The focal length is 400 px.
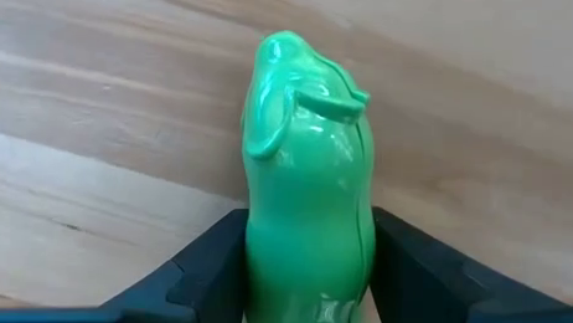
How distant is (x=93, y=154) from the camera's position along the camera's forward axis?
0.337ft

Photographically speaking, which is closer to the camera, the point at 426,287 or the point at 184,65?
the point at 426,287

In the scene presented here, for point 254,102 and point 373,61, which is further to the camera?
point 373,61

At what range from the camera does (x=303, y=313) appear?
8.1 cm

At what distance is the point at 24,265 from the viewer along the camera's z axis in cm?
10.5

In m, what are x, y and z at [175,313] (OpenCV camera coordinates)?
(-0.015, 0.021, 0.055)

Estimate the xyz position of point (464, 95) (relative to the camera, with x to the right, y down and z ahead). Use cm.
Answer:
(4.7, -1.8, 10.7)

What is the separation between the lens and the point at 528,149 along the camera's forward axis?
11.1cm

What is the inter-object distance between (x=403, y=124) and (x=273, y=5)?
0.046 meters

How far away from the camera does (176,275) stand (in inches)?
2.66

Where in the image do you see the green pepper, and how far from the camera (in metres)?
(305, 222), 0.079 metres

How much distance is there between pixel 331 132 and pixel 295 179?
0.037 feet

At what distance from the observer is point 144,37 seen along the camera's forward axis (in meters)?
0.100

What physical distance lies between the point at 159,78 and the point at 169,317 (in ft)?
0.225

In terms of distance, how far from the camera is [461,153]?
0.359 feet

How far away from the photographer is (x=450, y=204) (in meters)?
0.111

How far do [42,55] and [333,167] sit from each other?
0.258 ft
